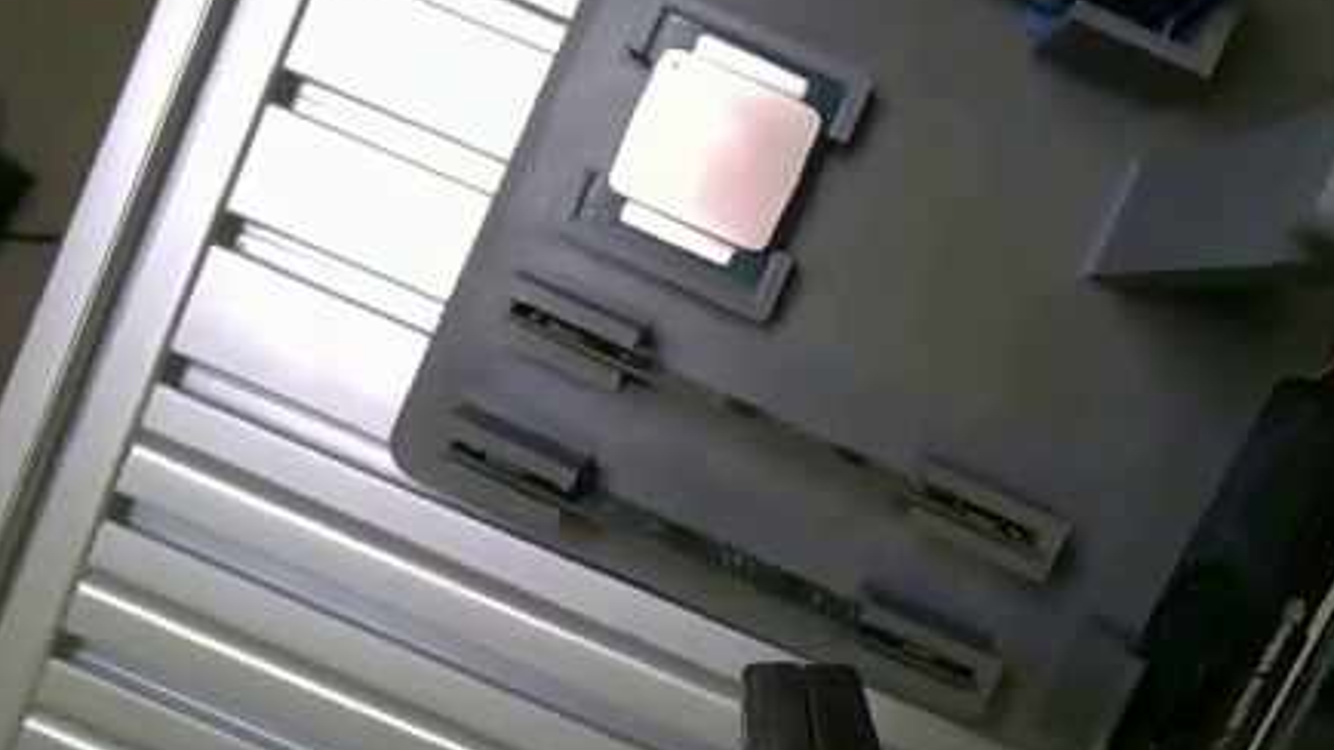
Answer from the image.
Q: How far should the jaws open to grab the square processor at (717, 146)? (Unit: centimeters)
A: ~4cm
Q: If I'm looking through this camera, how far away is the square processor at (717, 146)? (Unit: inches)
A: ~11in
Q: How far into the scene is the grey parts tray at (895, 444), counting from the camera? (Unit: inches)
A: ~12in
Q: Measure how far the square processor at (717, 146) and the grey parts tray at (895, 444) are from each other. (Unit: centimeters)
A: ~9cm
